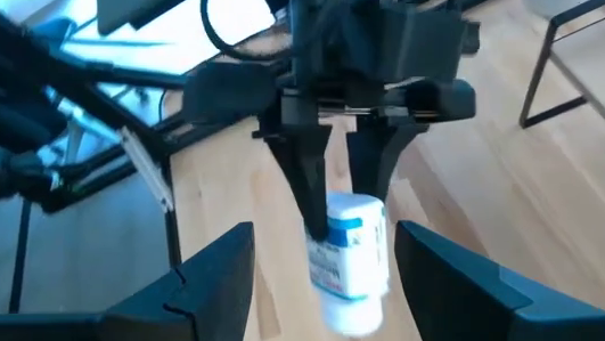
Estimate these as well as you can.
<question>How far into the scene is the point at 25,47, counting from the camera? Use a full sentence.</question>
<answer>Looking through the camera, the point at 25,47 is about 42.1 centimeters away.</answer>
<question>Need to know the nearer one: the point at 567,100 or the point at 127,232. Use a full sentence.</question>
<answer>Of the point at 567,100 and the point at 127,232, the shallower in depth is the point at 567,100.</answer>
<question>What's the distance to the point at 15,58 from the camera position? Use a full sentence.</question>
<answer>The camera sees the point at 15,58 at a depth of 42.5 centimeters.</answer>
<question>How far does the point at 225,91 lie from the point of view of this shot? Use a full sentence.</question>
<answer>The point at 225,91 has a depth from the camera of 18.3 centimeters.</answer>
